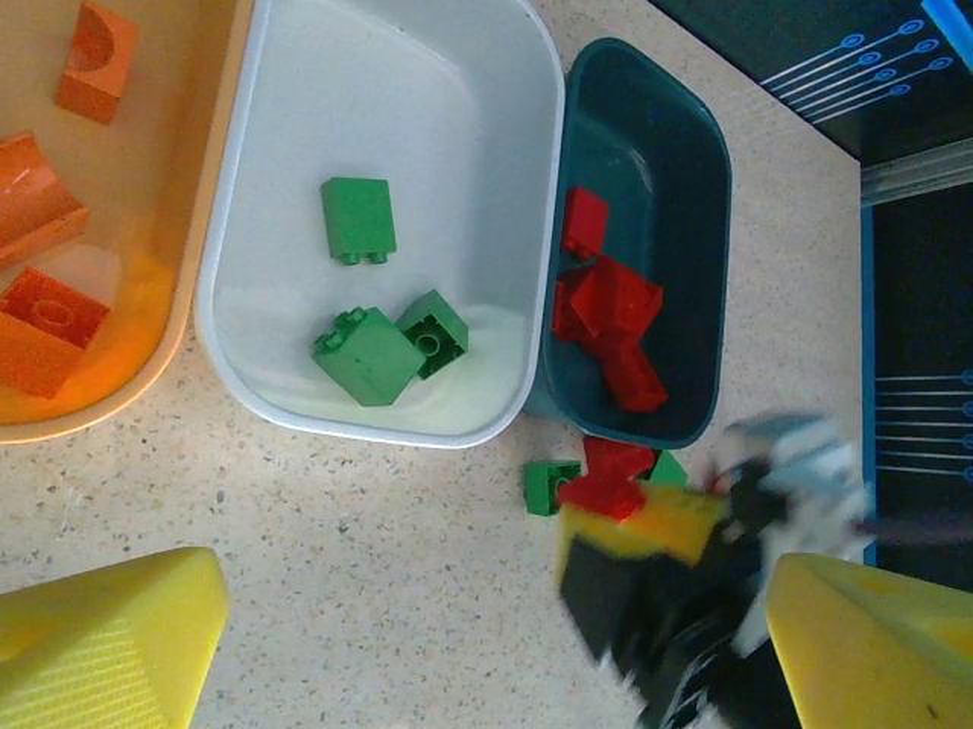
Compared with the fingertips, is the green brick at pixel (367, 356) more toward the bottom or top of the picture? The green brick at pixel (367, 356) is closer to the top edge than the fingertips.
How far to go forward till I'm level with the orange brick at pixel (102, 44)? 19.0 cm ahead.
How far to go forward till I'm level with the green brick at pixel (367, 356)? 18.7 cm ahead.
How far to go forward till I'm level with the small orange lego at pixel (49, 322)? 13.0 cm ahead.
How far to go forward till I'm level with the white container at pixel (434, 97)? 31.3 cm ahead.
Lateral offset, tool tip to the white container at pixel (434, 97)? Close to 3.8 cm to the left.
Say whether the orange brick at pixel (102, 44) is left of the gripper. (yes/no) Yes
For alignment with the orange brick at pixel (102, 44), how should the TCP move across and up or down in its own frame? Shift 15.5 cm to the left and 8.0 cm up.
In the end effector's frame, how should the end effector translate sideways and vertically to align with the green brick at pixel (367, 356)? To center the green brick at pixel (367, 356) on the tool axis, the gripper moves 6.2 cm to the left and 5.3 cm down.
